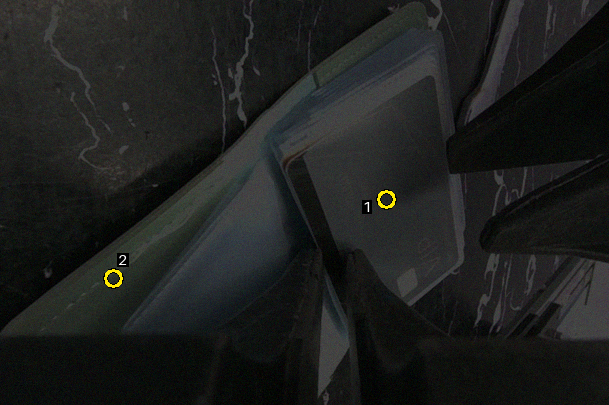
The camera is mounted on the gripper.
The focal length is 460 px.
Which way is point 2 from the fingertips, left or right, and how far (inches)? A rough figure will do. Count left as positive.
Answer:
2
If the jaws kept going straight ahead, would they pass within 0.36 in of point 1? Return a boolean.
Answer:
false
